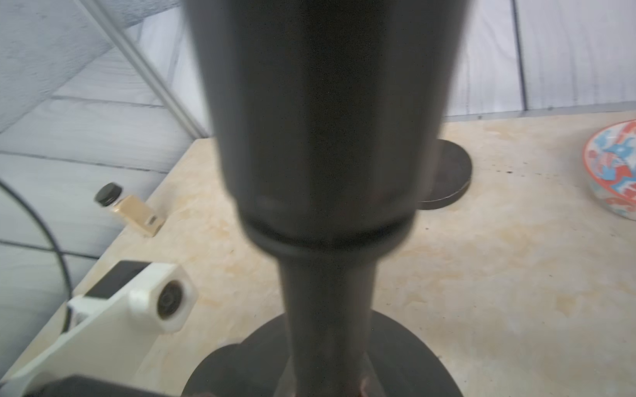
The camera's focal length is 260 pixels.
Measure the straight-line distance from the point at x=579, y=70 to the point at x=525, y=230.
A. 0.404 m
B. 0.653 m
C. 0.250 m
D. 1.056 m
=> C.
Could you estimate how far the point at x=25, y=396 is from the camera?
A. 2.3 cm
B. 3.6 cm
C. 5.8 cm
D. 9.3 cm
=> D.
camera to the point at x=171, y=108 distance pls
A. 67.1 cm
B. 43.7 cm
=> A.
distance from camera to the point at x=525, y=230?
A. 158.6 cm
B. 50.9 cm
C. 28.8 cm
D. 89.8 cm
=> C.
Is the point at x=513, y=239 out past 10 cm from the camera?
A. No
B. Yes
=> B.
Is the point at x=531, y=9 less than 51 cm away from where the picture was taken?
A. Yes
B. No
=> A.
